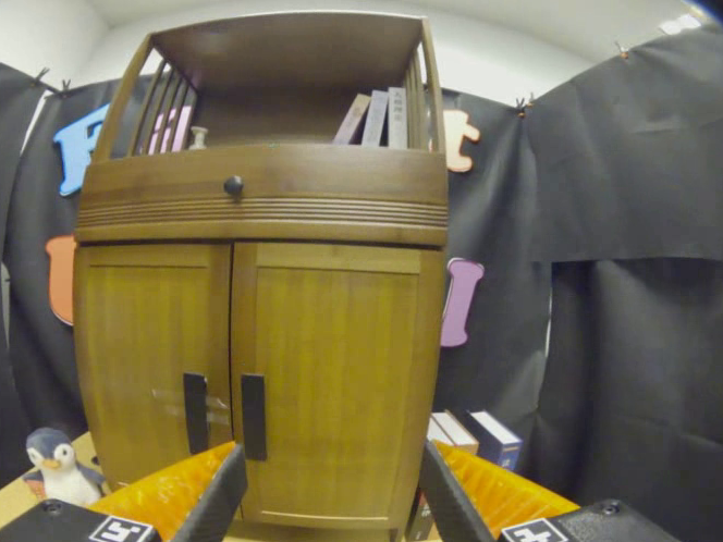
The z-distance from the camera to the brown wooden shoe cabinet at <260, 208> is 43.3 centimetres.
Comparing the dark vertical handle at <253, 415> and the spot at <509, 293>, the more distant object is the spot at <509, 293>.
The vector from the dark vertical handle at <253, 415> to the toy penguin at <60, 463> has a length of 41.9 centimetres.
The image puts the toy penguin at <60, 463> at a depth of 33.7 centimetres.
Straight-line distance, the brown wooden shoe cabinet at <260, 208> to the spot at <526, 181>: 108.7 centimetres.
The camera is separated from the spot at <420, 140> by 59.3 centimetres.
